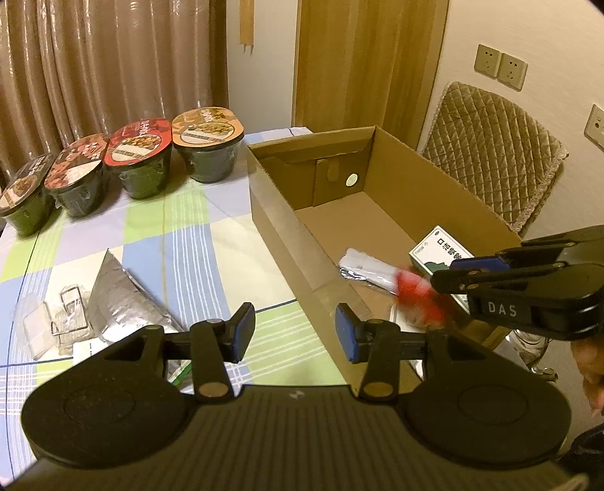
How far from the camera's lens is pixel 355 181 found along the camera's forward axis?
0.474m

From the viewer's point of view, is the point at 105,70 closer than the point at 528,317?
No

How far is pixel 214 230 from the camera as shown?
413 millimetres

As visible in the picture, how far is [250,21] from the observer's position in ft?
2.360

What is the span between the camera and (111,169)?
385 mm

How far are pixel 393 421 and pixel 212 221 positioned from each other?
41.4 centimetres

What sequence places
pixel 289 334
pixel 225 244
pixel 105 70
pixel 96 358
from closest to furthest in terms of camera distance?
pixel 96 358, pixel 289 334, pixel 225 244, pixel 105 70

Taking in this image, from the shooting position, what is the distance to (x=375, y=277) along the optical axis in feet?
1.135

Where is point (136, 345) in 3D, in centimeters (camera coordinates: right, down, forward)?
(-5.4, 3.5, 7.9)

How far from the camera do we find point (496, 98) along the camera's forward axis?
537mm

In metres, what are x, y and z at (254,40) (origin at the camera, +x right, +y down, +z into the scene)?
(-0.137, -0.662, 0.752)

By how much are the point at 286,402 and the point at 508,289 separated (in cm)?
13.0

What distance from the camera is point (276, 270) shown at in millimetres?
367

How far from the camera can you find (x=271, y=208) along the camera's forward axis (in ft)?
1.009

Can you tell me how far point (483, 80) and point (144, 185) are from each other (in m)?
0.903

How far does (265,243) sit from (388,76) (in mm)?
637

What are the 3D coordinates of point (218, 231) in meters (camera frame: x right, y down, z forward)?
(-0.117, -0.013, 0.412)

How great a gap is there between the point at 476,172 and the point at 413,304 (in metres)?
0.635

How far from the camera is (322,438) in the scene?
4.5 cm

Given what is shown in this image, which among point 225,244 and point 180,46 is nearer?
point 225,244

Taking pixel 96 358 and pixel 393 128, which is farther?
pixel 393 128

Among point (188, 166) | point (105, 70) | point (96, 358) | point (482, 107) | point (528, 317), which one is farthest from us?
point (105, 70)

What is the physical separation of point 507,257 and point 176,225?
42.8 cm
